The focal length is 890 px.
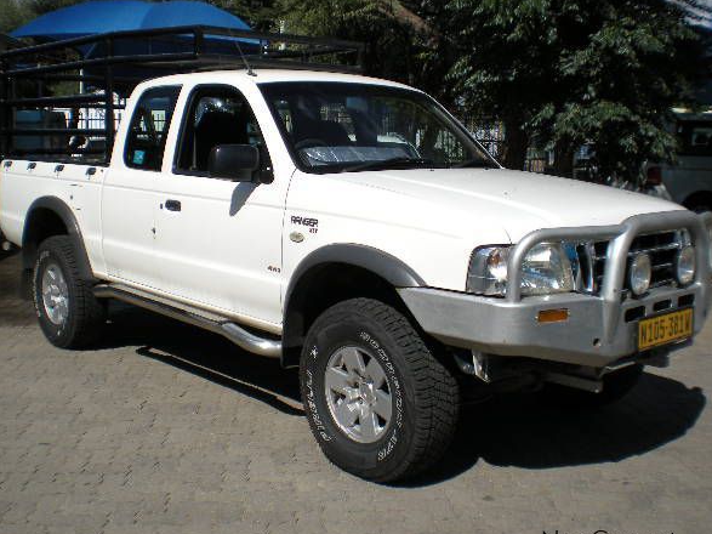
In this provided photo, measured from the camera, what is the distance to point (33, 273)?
7157mm

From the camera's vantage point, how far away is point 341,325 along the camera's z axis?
435 cm

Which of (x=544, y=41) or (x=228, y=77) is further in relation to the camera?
(x=544, y=41)

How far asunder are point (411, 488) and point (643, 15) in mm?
7146

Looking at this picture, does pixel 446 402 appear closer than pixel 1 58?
Yes

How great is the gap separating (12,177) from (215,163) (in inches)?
131

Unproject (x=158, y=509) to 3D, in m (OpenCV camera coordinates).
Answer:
(-0.90, 1.10, 4.05)

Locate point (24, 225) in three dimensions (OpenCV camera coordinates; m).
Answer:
(-2.65, -0.33, 7.11)

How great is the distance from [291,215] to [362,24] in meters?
8.00

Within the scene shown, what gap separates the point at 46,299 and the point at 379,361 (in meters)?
3.71

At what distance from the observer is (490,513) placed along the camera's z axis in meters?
4.06

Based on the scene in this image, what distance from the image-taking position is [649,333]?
4.08m

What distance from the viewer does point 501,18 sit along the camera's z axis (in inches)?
370

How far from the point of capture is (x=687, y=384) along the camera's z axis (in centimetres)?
621

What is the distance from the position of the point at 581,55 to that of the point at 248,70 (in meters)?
5.29

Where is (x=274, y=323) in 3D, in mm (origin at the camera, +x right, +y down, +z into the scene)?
(-446, 310, 4894)

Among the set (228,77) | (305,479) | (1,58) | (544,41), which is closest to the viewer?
(305,479)

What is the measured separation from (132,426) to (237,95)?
2035mm

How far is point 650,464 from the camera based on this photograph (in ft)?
15.4

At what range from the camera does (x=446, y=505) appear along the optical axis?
4.13 meters

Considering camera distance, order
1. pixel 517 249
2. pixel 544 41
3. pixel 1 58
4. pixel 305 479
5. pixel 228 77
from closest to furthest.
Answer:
pixel 517 249, pixel 305 479, pixel 228 77, pixel 1 58, pixel 544 41

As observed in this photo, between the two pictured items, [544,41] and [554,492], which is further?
[544,41]

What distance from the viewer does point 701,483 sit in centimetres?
444
